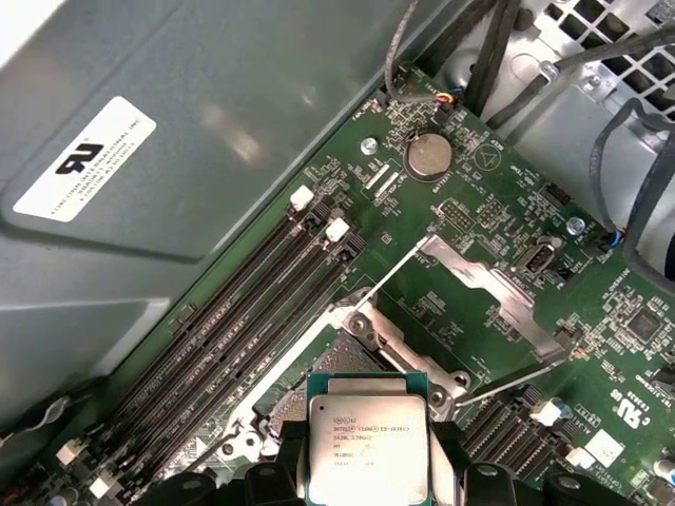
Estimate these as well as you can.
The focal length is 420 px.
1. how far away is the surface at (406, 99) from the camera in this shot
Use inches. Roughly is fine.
7 inches
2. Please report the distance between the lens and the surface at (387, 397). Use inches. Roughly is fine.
6 inches
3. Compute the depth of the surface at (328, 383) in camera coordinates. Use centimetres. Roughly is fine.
15 centimetres
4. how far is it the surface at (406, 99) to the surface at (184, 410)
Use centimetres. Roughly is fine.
17 centimetres
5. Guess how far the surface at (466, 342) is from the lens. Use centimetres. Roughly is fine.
19 centimetres
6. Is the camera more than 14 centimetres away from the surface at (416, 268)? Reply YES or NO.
YES
